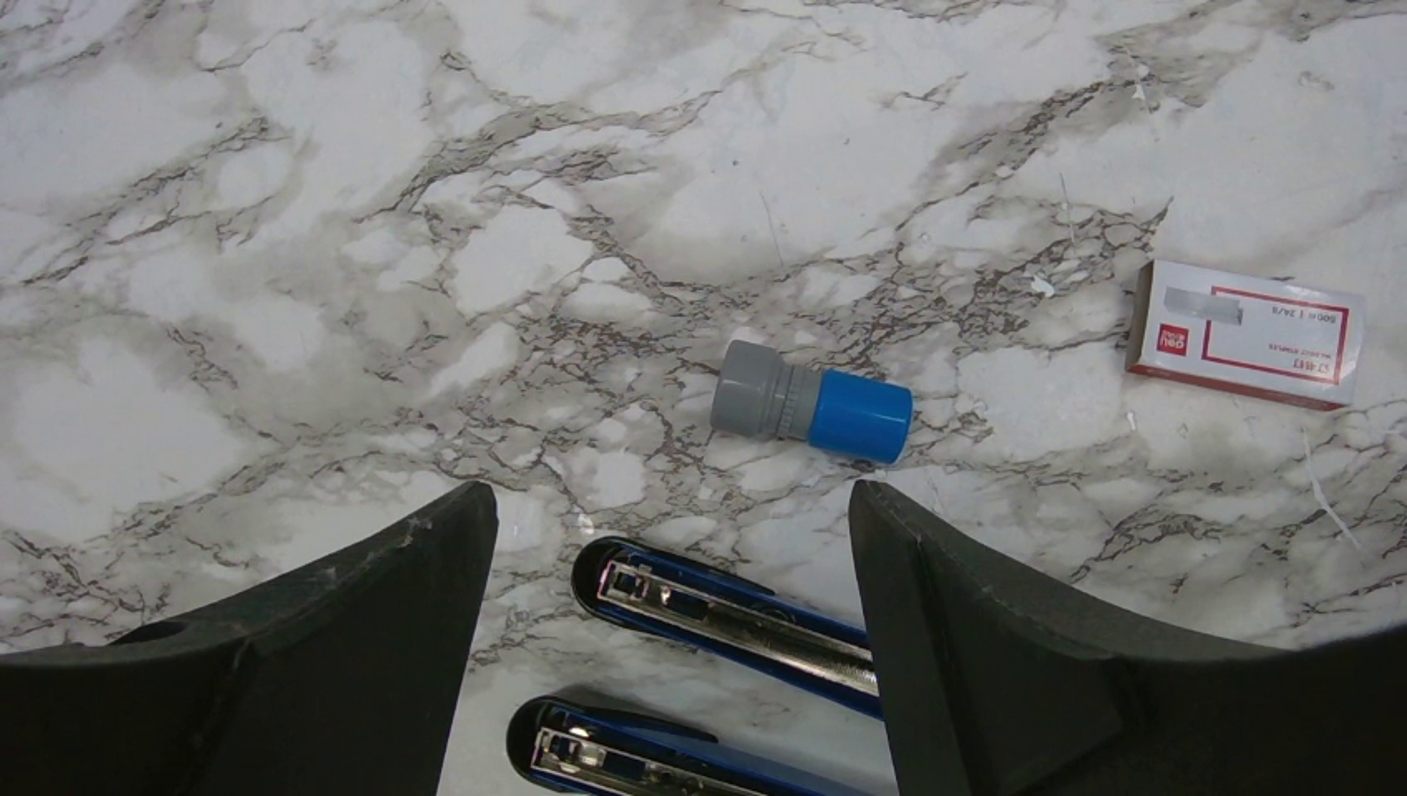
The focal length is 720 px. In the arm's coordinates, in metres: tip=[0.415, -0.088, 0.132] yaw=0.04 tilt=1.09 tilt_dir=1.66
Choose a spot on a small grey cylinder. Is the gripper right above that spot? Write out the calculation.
Small grey cylinder: at (769, 390)
Going straight down, the gripper lands at: (720, 525)
Error right in the picture ≈ 0.019 m
Error up in the picture ≈ 0.042 m
Picture right, in the arm's axes = (cos(yaw), sin(yaw)) = (cos(0.04), sin(0.04)) = (0.999, 0.040)
Picture up, in the arm's axes = (-sin(yaw), cos(yaw)) = (-0.040, 0.999)
Move = error right · picture right + error up · picture up = 0.019 · (0.999, 0.040) + 0.042 · (-0.040, 0.999) = (0.017, 0.043) m
Goal = tip + move = (0.415, -0.088) + (0.017, 0.043) = (0.432, -0.045) m
Length of the move = √(0.017² + 0.043²) = 0.046 m
Lined up (within 0.02 m)? 0.046 ≥ 0.02, so no
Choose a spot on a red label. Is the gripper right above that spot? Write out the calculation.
Red label: at (1170, 335)
Going straight down, the gripper lands at: (720, 525)
Error right in the picture ≈ 0.157 m
Error up in the picture ≈ 0.062 m
Picture right, in the arm's axes = (cos(yaw), sin(yaw)) = (cos(0.04), sin(0.04)) = (0.999, 0.040)
Picture up, in the arm's axes = (-sin(yaw), cos(yaw)) = (-0.040, 0.999)
Move = error right · picture right + error up · picture up = 0.157 · (0.999, 0.040) + 0.062 · (-0.040, 0.999) = (0.154, 0.068) m
Goal = tip + move = (0.415, -0.088) + (0.154, 0.068) = (0.569, -0.020) m
Length of the move = √(0.154² + 0.068²) = 0.168 m
Lined up (within 0.02 m)? 0.168 ≥ 0.02, so no
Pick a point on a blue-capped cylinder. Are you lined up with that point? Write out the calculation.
Blue-capped cylinder: at (837, 410)
Going straight down, the gripper lands at: (720, 525)
Error right in the picture ≈ 0.041 m
Error up in the picture ≈ 0.035 m
Picture right, in the arm's axes = (cos(yaw), sin(yaw)) = (cos(0.04), sin(0.04)) = (0.999, 0.040)
Picture up, in the arm's axes = (-sin(yaw), cos(yaw)) = (-0.040, 0.999)
Move = error right · picture right + error up · picture up = 0.041 · (0.999, 0.040) + 0.035 · (-0.040, 0.999) = (0.040, 0.037) m
Goal = tip + move = (0.415, -0.088) + (0.040, 0.037) = (0.455, -0.051) m
Length of the move = √(0.040² + 0.037²) = 0.054 m
Lined up (within 0.02 m)? 0.054 ≥ 0.02, so no
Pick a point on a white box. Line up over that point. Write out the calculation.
White box: at (1248, 335)
Going straight down, the gripper lands at: (720, 525)
Error right in the picture ≈ 0.183 m
Error up in the picture ≈ 0.061 m
Picture right, in the arm's axes = (cos(yaw), sin(yaw)) = (cos(0.04), sin(0.04)) = (0.999, 0.040)
Picture up, in the arm's axes = (-sin(yaw), cos(yaw)) = (-0.040, 0.999)
Move = error right · picture right + error up · picture up = 0.183 · (0.999, 0.040) + 0.061 · (-0.040, 0.999) = (0.180, 0.068) m
Goal = tip + move = (0.415, -0.088) + (0.180, 0.068) = (0.595, -0.020) m
Length of the move = √(0.180² + 0.068²) = 0.192 m
Lined up before moving (within 0.02 m)? 0.192 ≥ 0.02, so no
